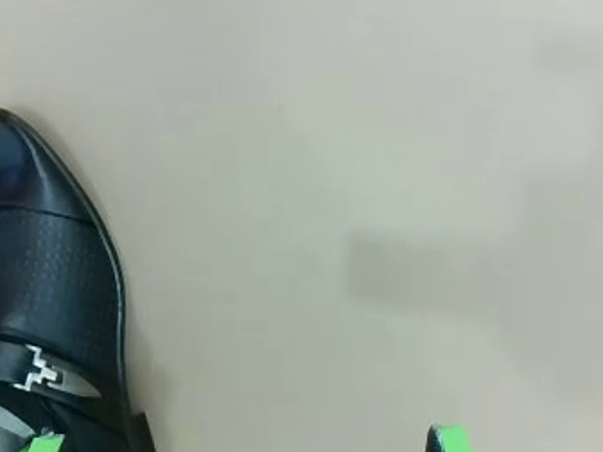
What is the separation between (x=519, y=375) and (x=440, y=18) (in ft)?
0.599

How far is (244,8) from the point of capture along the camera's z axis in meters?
0.333

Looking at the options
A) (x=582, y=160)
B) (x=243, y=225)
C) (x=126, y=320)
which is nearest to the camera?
(x=582, y=160)

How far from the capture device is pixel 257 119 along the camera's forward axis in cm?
33.7

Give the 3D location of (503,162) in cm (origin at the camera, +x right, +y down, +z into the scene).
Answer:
(9.9, -3.2, 30.8)

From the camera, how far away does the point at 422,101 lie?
0.315 metres

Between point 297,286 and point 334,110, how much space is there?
93 millimetres

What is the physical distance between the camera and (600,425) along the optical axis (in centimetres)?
30.6

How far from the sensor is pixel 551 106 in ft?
0.980

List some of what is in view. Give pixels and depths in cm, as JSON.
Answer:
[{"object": "counter", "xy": [474, 139], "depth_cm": 31.0}]

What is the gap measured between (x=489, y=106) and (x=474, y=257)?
2.92 inches

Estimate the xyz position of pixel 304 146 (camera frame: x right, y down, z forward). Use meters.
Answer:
(0.002, -0.041, 0.332)

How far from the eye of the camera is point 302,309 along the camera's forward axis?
0.341 meters

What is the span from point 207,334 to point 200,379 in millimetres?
27

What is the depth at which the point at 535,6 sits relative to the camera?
0.295 m

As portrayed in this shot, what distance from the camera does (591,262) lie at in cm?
30.1

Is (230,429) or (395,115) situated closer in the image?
(395,115)

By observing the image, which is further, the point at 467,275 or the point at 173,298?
the point at 173,298
